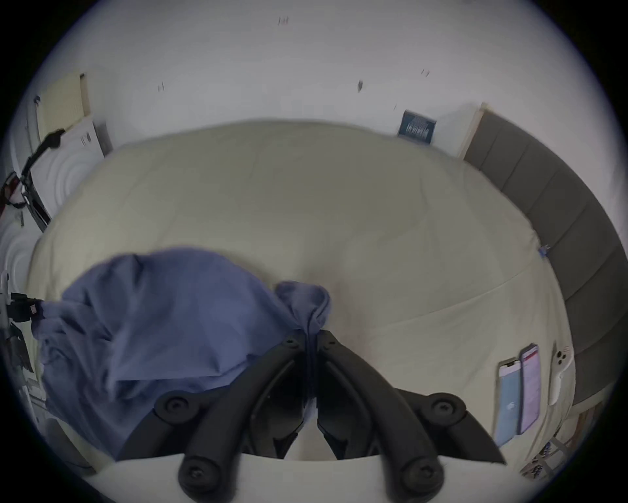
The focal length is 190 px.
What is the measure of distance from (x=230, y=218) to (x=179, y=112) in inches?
36.55

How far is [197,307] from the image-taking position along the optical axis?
0.520ft

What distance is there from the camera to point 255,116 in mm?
672

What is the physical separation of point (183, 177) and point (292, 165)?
24.8 centimetres

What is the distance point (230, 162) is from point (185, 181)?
112 millimetres

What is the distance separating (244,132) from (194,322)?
631 millimetres

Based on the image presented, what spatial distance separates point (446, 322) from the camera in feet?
0.593

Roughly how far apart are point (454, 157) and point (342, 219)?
0.912m

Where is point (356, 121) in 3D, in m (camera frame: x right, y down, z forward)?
(0.189, -0.580, 0.686)

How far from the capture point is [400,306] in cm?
19.2

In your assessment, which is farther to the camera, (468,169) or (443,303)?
(468,169)

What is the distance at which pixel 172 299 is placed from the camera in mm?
160

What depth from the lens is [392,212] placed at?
0.292m

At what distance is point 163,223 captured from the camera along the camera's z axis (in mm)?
235

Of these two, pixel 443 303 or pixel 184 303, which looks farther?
pixel 443 303

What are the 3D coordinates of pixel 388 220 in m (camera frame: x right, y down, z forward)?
(0.118, -0.049, 0.277)

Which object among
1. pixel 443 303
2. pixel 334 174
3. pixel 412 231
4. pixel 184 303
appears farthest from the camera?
pixel 334 174

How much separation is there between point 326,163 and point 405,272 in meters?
0.293

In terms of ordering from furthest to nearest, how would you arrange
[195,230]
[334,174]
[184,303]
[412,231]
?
[334,174], [412,231], [195,230], [184,303]

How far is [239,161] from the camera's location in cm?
36.9

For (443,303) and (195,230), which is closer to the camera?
(443,303)

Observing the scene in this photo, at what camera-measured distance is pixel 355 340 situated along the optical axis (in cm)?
16.8

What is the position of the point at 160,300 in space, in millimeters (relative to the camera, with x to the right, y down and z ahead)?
(-173, 54, 157)
